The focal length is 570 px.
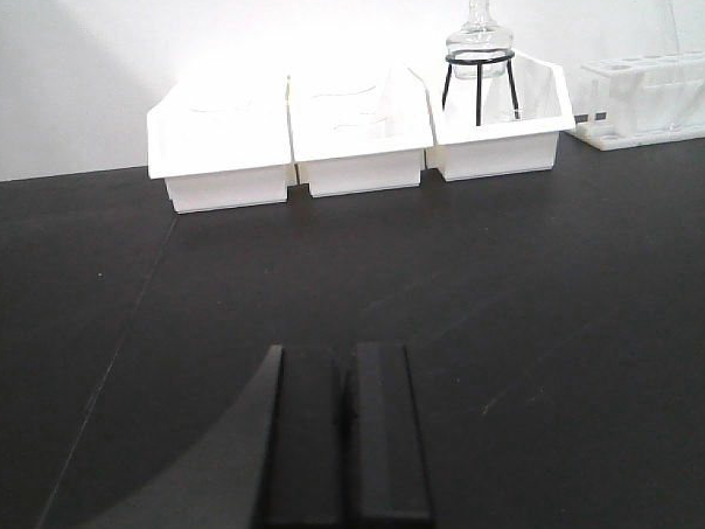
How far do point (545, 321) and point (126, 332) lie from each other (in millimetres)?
309

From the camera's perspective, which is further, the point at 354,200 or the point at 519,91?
the point at 519,91

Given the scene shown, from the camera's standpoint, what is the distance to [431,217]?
1.900ft

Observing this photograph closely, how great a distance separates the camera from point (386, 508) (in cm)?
7.4

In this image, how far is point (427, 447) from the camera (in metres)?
0.307

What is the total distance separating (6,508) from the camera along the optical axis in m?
0.302

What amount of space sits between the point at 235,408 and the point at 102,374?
345 millimetres

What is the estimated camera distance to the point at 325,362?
105 mm

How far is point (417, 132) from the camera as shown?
621 mm

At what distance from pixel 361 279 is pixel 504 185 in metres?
0.248

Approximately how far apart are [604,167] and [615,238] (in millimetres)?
183

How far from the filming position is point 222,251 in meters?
0.550

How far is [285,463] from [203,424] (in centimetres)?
28.2

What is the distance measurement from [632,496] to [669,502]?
0.052 feet

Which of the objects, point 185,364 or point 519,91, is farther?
point 519,91

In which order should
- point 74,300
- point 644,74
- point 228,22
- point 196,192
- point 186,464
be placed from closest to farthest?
point 186,464 < point 74,300 < point 196,192 < point 644,74 < point 228,22

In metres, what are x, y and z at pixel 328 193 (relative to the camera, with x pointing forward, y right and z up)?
(0.653, -0.028, 0.082)

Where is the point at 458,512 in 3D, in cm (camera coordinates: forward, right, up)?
(27.3, 4.9, -11.4)

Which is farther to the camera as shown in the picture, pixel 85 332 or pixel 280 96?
pixel 280 96

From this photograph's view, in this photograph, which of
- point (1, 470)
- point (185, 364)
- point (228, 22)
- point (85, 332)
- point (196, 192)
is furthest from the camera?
point (228, 22)

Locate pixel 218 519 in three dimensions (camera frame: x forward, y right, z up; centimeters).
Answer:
(6.6, -1.5, -2.9)

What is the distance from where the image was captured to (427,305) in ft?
1.440

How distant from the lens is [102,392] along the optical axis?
37.8 cm
